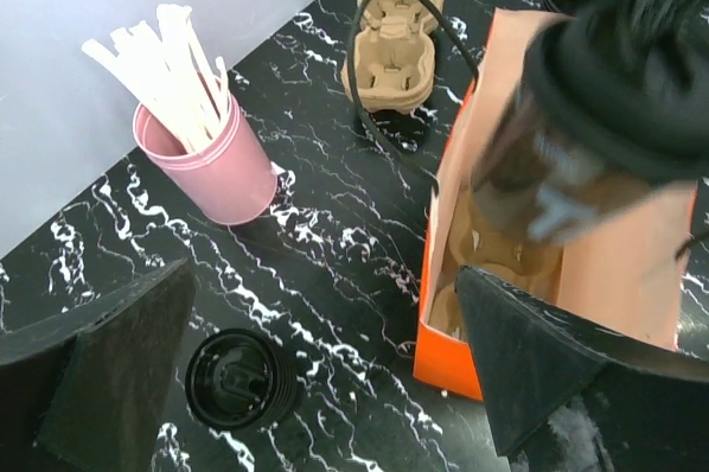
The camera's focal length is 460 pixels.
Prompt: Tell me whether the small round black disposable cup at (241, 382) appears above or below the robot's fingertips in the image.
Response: below

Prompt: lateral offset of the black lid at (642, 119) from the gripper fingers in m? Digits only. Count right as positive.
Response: 0.108

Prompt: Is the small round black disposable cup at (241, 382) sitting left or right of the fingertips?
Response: left

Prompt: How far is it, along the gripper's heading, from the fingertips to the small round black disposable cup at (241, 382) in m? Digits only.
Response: 0.076

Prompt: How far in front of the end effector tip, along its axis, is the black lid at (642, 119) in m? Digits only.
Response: 0.045

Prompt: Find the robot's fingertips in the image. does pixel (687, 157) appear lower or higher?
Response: higher

